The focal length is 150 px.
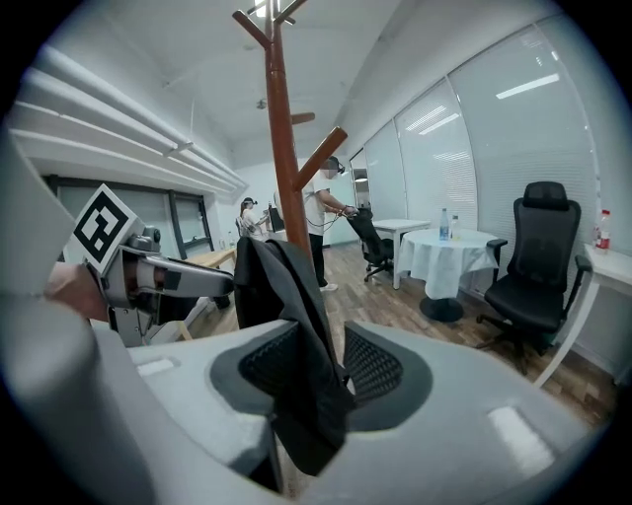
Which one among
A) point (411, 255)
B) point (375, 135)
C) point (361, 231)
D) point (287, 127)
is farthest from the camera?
point (375, 135)

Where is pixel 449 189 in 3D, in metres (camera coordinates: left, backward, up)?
(-1.465, -1.283, 0.662)

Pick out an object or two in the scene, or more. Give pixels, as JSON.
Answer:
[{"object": "garment", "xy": [285, 297]}]

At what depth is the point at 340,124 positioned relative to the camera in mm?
3455

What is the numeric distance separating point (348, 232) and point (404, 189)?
89.56 inches

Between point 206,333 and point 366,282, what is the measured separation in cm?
204.5

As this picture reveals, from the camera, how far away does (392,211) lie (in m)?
2.43

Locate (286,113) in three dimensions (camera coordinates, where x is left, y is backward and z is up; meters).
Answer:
(0.046, -0.172, 0.199)

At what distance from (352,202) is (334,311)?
3.29 metres

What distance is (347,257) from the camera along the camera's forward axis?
10.429 ft

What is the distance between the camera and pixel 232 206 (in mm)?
3572

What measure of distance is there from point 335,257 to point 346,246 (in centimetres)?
98.2

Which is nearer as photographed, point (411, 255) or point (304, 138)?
point (411, 255)

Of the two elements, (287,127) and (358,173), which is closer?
(287,127)

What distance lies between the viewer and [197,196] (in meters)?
2.35

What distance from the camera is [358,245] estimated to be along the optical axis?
406.7 centimetres

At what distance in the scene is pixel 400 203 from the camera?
2.17m

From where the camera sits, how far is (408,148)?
1699mm
